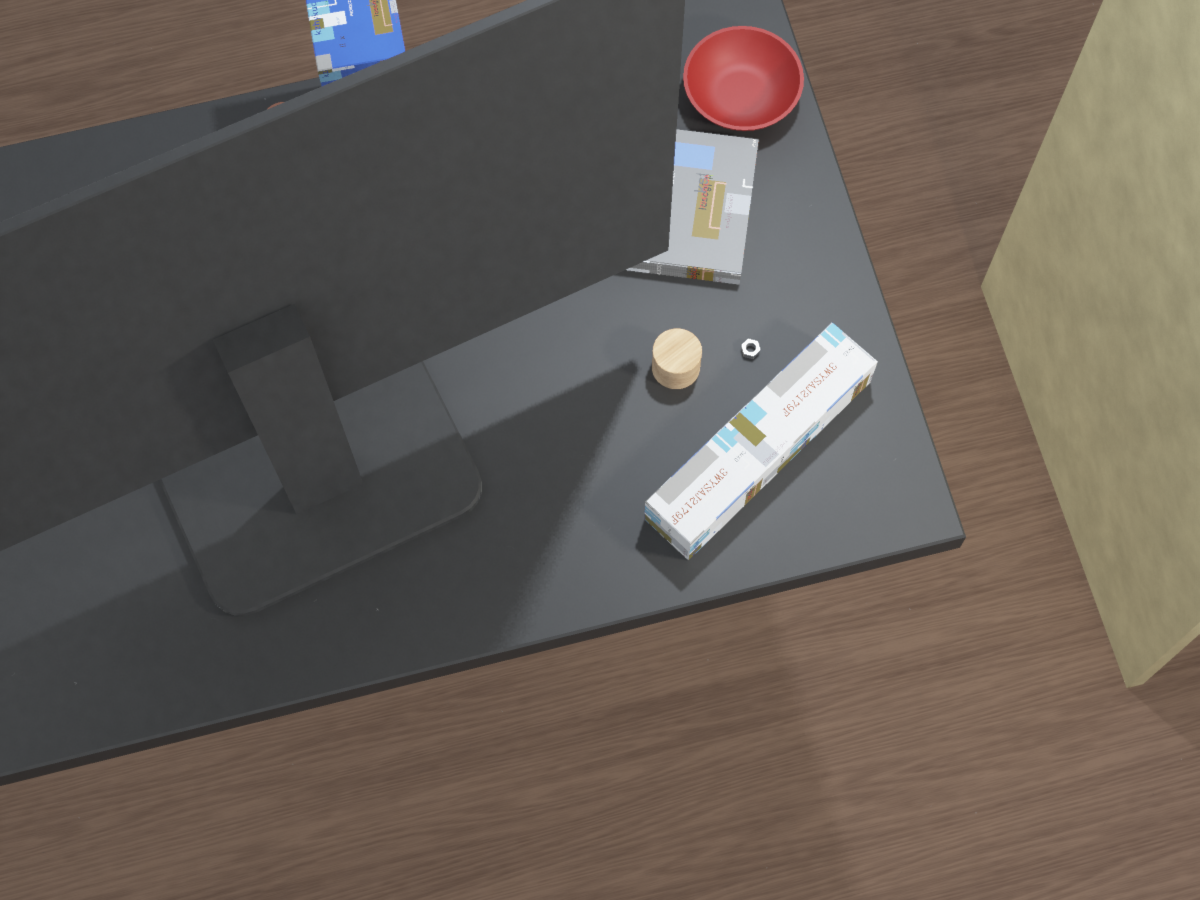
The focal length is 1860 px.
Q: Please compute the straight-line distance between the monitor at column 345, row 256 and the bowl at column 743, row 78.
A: 52 cm
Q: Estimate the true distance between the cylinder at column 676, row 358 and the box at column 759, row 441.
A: 9 cm
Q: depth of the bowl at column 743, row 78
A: 154 cm
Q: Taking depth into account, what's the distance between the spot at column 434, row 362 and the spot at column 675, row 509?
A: 23 cm
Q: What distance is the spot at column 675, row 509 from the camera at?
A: 137 cm
